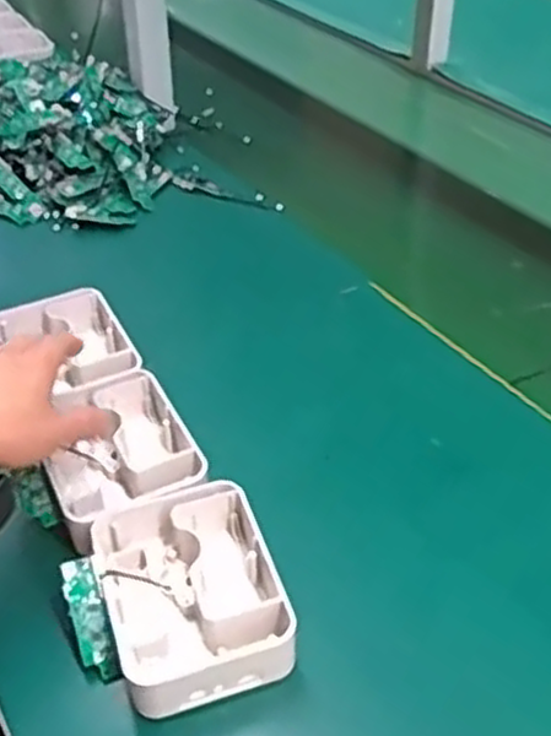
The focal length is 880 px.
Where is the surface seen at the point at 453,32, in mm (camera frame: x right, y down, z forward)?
(258, -486, 1277)

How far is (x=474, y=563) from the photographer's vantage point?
2.176ft

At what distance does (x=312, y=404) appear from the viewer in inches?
31.99

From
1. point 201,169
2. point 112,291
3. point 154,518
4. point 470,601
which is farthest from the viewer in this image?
point 201,169

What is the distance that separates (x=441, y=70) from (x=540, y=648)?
88.6 centimetres

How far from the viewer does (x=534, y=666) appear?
0.605 metres

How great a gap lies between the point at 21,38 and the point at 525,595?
105.9 cm

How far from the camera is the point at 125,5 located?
1010 millimetres

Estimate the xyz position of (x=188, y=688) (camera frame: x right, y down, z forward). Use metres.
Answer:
(-0.048, 0.177, 0.480)

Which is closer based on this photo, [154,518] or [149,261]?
[154,518]

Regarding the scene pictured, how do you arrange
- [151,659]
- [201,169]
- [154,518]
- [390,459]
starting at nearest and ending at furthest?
[151,659] < [154,518] < [390,459] < [201,169]

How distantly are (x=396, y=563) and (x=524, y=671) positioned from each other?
0.428 ft

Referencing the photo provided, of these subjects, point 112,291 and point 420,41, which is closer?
point 112,291

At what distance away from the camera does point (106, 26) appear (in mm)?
1028

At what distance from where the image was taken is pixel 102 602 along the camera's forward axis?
0.519 meters

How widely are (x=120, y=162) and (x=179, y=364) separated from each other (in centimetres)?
24.7

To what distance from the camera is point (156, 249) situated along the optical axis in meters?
0.916

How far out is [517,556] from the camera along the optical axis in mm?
648

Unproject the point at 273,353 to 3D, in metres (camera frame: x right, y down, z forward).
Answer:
(-0.002, -0.014, 0.854)

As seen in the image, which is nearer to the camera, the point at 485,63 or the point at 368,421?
the point at 368,421

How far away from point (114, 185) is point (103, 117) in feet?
0.358

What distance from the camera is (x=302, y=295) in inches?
33.82

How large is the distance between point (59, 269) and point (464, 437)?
46.1 cm
